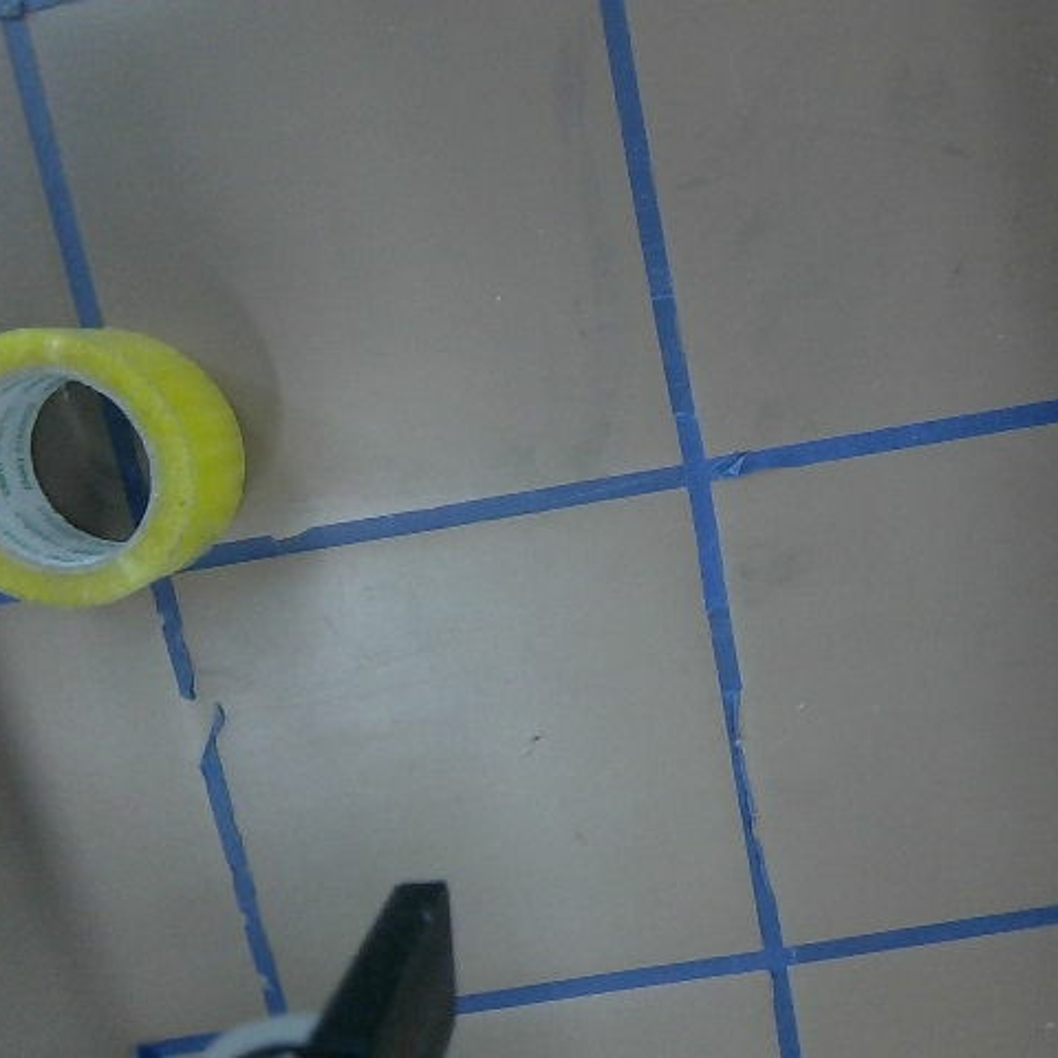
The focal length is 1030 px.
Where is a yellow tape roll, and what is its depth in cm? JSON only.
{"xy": [31, 556], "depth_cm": 41.8}
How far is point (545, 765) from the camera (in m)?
0.478
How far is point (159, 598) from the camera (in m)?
0.464
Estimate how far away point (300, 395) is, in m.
0.446
